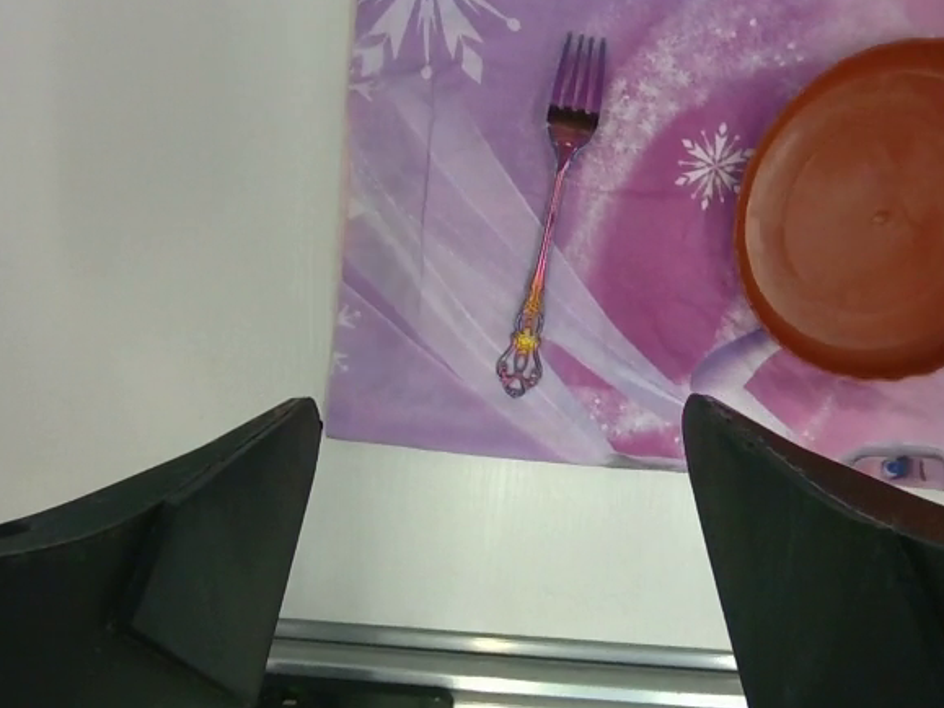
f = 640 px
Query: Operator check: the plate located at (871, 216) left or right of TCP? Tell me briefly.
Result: The plate located at (871, 216) lies to the gripper's right.
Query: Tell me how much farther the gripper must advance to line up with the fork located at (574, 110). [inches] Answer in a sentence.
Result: Along the tool axis, the fork located at (574, 110) sits beyond the tool tip by 9.0 inches.
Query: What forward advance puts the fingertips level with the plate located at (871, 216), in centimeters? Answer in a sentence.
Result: The gripper's remaining advance to be level with the plate located at (871, 216) is 18.9 centimeters.
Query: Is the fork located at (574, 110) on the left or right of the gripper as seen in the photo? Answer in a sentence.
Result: The side of the gripper that the fork located at (574, 110) is on is the right.
